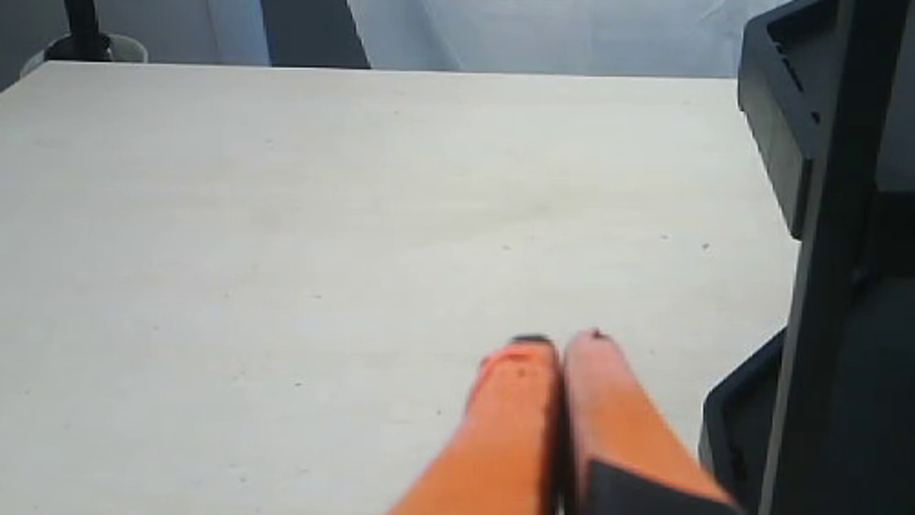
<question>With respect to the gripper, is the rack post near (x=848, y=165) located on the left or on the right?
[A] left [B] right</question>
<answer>[B] right</answer>
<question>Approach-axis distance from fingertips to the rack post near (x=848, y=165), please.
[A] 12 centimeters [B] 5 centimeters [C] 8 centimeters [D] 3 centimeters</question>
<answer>[C] 8 centimeters</answer>
